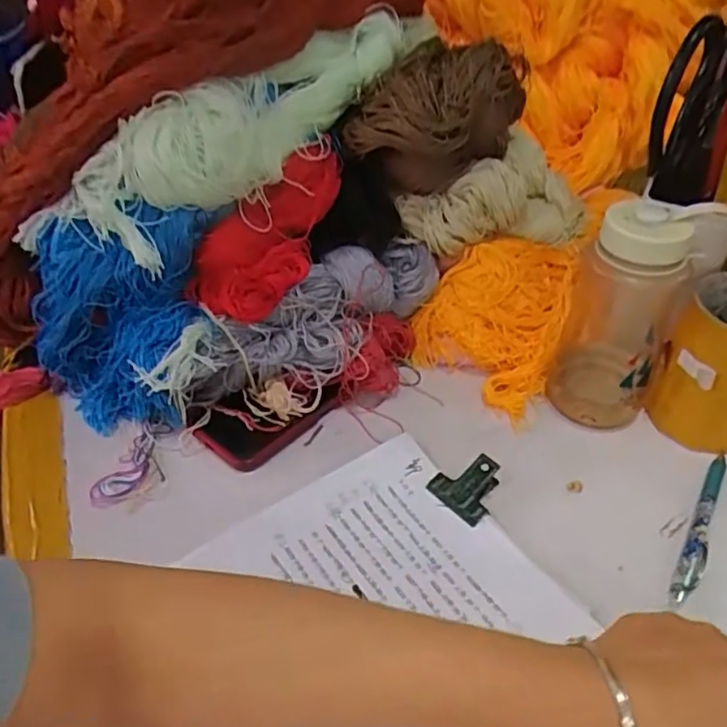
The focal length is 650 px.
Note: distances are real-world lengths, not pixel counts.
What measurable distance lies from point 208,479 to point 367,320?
0.192 m

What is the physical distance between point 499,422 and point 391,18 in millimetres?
387

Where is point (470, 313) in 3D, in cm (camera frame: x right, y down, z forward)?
(9.5, -4.4, 57.8)

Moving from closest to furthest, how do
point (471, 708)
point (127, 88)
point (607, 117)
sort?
point (471, 708) → point (127, 88) → point (607, 117)

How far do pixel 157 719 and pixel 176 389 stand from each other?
0.261 meters

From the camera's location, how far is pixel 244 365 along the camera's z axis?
20.84 inches

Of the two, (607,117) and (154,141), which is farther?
(607,117)

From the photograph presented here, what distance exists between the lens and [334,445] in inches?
20.76

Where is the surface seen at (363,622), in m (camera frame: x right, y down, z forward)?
(0.000, 0.123, 0.309)

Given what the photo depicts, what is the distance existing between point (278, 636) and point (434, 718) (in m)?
0.079

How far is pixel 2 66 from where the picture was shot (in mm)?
696

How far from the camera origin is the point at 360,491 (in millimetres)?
486

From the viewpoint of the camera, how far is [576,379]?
0.577m

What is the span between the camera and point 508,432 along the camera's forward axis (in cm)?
54.4

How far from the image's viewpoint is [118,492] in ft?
1.612

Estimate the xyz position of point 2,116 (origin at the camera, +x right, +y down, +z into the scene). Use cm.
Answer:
(-41.4, -28.3, 74.4)

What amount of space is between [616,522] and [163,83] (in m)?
0.484

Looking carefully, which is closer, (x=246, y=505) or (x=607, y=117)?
(x=246, y=505)

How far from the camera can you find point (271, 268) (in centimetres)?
53.2

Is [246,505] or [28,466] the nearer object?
[246,505]

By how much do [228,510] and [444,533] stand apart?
0.158 metres

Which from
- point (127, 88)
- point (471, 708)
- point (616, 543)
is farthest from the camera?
point (127, 88)

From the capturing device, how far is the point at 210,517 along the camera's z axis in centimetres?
48.0
